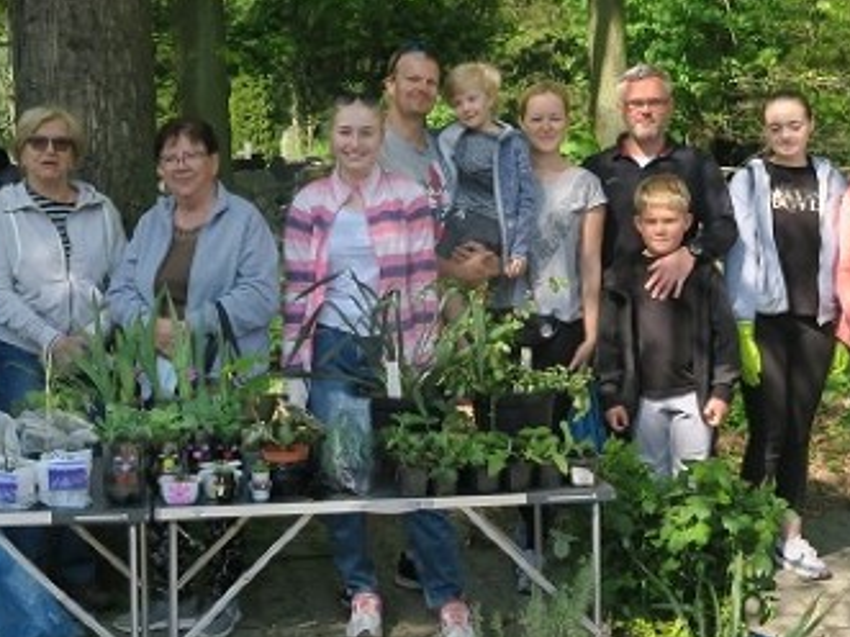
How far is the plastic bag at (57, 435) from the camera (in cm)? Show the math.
Edge pixels: (19, 435), (93, 425)
Physical span ≈ 20.1 cm
Apparent span = √((93 - 19)² + (435 - 425)²) = 75 px
Focal length ≈ 1560 px
Distance from the camera = focal length · physical span / apparent span = 1560 · 20.1 / 75 = 418.1 cm
